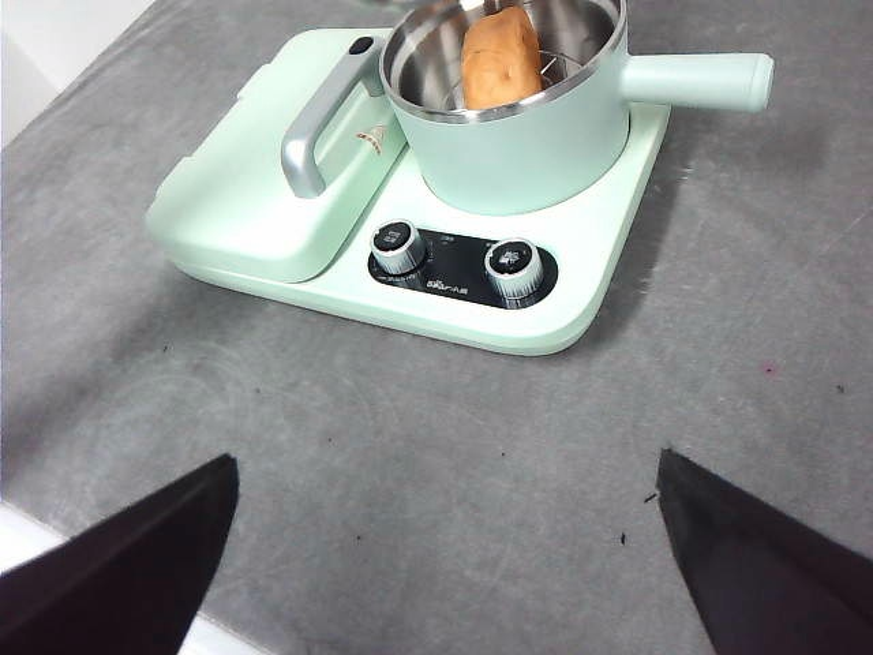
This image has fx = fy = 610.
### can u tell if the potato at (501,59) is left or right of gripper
From what I can see, right.

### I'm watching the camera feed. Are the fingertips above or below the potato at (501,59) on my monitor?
The fingertips appear below the potato at (501,59) in the photo.

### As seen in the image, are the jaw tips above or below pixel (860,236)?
The jaw tips appear below pixel (860,236) in the image.

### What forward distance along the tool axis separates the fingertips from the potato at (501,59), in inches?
It's 12 inches.

